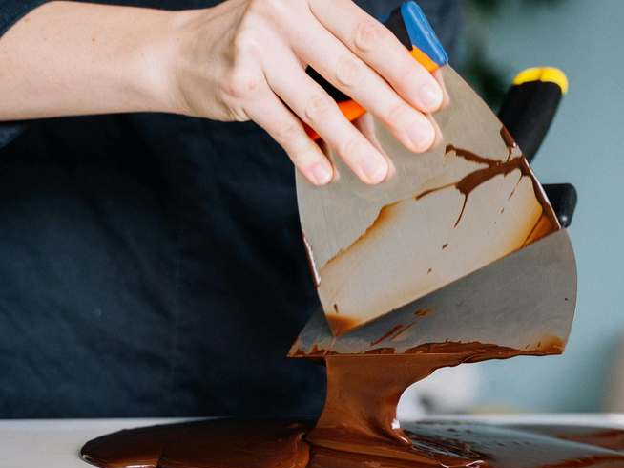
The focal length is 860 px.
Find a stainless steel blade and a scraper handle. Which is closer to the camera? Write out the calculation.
Stainless steel blade: pixel (472, 309), depth ≈ 42.6 cm
Scraper handle: pixel (532, 106), depth ≈ 46.9 cm
Depths: 42.6 < 46.9
Closer to the camera: stainless steel blade
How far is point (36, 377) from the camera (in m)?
0.545
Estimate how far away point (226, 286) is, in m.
0.565
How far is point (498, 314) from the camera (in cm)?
42.1
